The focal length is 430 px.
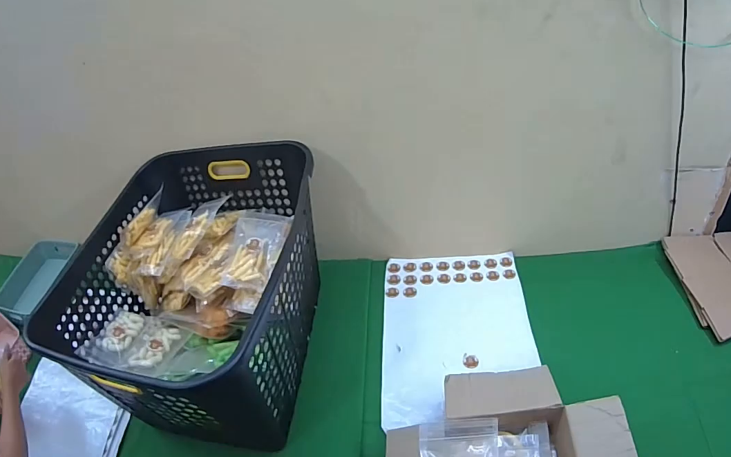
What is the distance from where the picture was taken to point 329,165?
0.89 m

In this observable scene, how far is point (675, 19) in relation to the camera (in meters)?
0.58

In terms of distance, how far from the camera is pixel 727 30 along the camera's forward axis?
58.9cm

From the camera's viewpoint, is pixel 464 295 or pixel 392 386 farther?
pixel 464 295

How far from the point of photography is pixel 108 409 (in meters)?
0.75

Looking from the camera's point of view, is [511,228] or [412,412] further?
[511,228]

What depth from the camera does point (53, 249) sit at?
1.19m

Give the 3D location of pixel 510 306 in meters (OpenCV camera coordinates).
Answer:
(0.321, 0.180, 0.902)

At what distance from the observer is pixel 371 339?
0.88 metres

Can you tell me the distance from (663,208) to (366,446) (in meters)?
0.90

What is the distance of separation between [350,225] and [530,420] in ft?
1.92

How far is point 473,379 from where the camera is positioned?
0.70 meters

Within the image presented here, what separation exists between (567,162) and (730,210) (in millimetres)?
629

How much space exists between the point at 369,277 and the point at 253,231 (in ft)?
1.12

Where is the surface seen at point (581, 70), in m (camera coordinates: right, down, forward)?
(0.419, -0.301, 0.706)

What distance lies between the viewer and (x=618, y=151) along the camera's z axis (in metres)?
0.81

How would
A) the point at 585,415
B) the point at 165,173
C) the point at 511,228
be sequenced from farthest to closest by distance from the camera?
the point at 511,228
the point at 165,173
the point at 585,415

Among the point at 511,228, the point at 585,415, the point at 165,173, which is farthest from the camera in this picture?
the point at 511,228

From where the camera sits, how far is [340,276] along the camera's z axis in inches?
40.20

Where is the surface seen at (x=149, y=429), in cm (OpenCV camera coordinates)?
(-44.1, 41.7, 71.1)

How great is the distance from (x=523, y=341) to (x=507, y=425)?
22.5cm

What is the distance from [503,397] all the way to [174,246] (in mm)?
657

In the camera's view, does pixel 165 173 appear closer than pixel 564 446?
No
